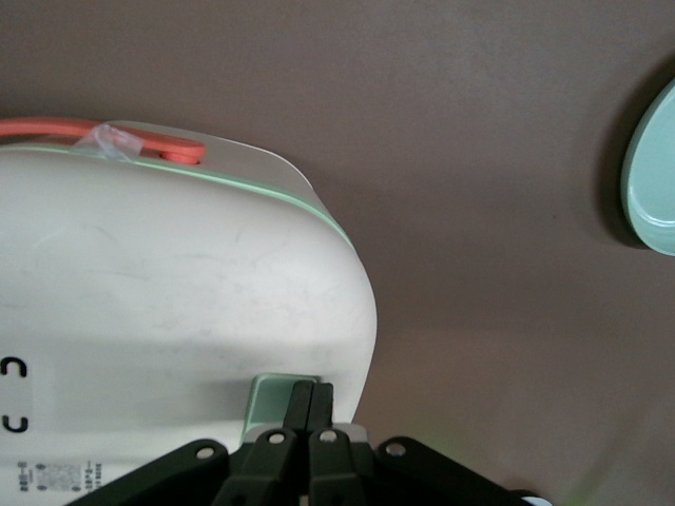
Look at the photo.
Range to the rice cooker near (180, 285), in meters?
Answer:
0.140 meters
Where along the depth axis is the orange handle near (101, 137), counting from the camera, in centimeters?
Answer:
14.5 centimeters
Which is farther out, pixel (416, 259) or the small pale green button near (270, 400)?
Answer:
Pixel (416, 259)
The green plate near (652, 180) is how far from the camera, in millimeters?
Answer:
375 millimeters
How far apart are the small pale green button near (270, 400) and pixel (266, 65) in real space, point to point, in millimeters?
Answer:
225 millimeters
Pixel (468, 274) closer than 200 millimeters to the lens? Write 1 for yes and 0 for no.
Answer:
0
